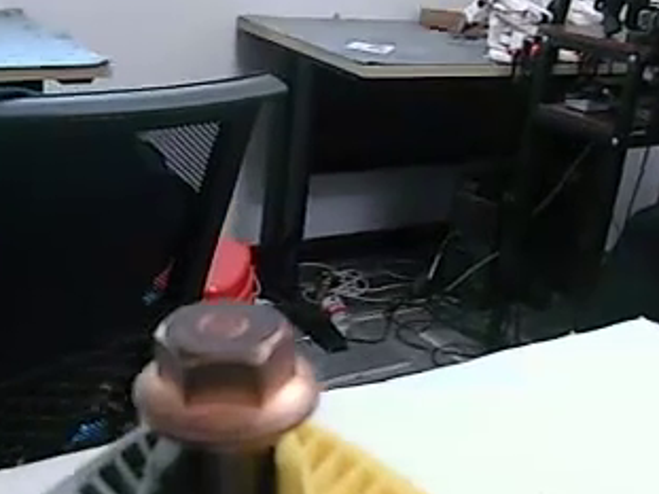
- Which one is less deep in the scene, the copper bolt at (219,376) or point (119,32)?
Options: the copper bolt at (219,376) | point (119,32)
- the copper bolt at (219,376)
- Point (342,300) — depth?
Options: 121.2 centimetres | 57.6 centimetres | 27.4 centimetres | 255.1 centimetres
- 255.1 centimetres
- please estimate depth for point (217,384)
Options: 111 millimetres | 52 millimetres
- 111 millimetres
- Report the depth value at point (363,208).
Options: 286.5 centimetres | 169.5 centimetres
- 286.5 centimetres
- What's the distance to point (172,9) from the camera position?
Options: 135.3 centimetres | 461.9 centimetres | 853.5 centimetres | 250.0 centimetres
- 250.0 centimetres
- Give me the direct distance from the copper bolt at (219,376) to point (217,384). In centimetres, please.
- 0.1 centimetres
